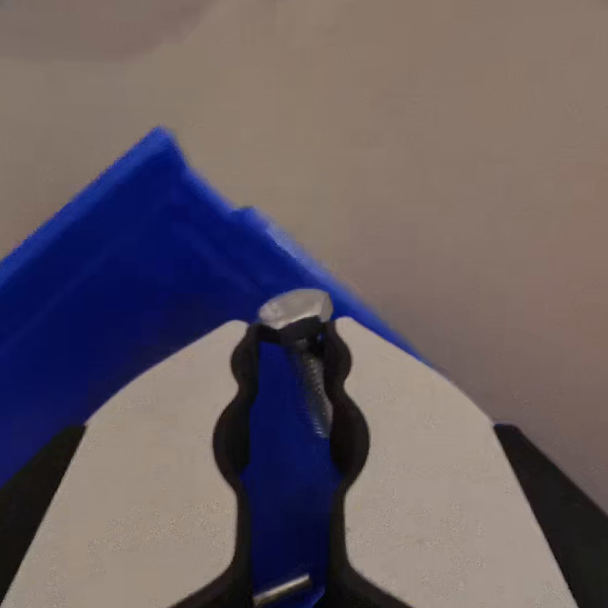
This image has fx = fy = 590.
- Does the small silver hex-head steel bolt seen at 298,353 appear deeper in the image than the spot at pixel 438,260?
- no
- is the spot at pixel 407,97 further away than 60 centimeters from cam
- no
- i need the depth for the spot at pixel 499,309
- ~27.0 centimeters
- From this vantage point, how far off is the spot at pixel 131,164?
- ~17.1 centimeters
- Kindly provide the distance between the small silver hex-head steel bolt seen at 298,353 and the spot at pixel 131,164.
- ~7.7 centimeters
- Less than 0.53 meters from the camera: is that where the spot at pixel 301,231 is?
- yes
